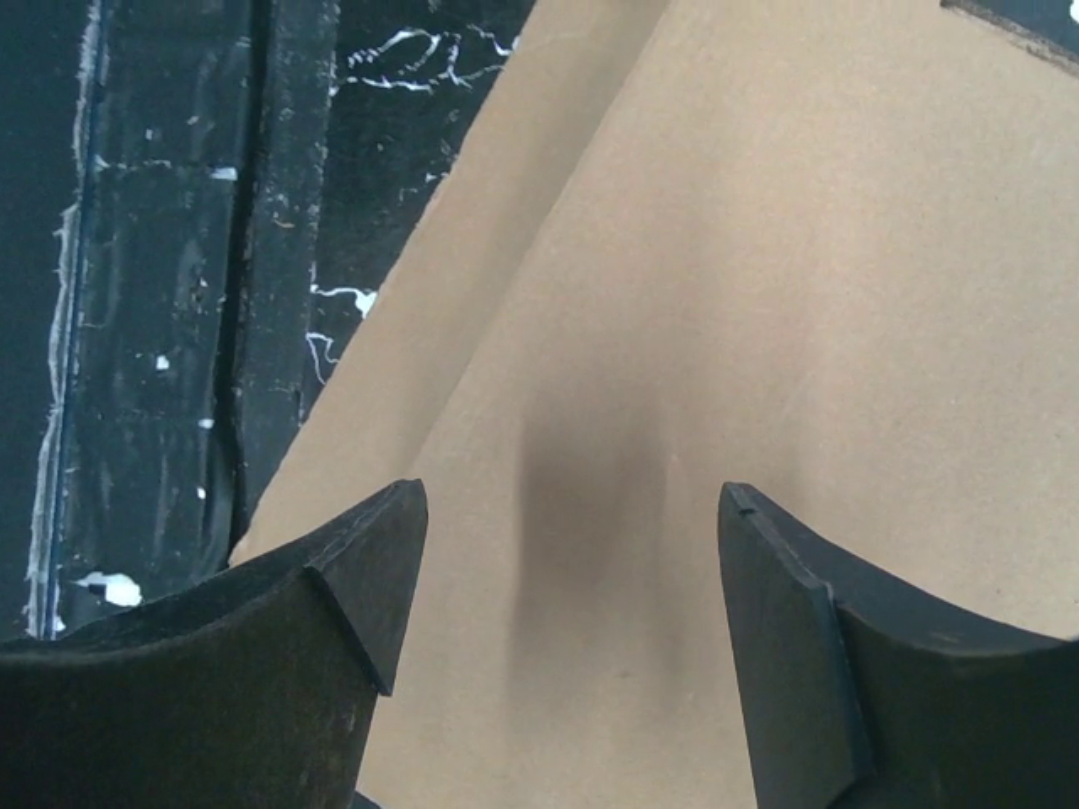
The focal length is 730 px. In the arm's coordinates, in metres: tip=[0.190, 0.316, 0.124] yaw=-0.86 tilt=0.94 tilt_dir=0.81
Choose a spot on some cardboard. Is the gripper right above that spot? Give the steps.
Cardboard: at (904, 282)
Where the gripper would land: (594, 488)
Error right in the image ≈ 0.078 m
Error up in the image ≈ 0.050 m
Image right, in the arm's axes = (cos(yaw), sin(yaw)) = (cos(-0.86), sin(-0.86)) = (0.652, -0.758)
Image up, in the arm's axes = (-sin(yaw), cos(yaw)) = (0.758, 0.652)
Move = error right * image right + error up * image up = 0.078 * (0.652, -0.758) + 0.050 * (0.758, 0.652) = (0.089, -0.027) m
New position = tip + move = (0.190, 0.316) + (0.089, -0.027) = (0.279, 0.289) m
Length of the move = sqrt(0.089^2 + (-0.027)^2) = 0.093 m
Lined up (within 0.02 m)? 0.093 >= 0.02, so no
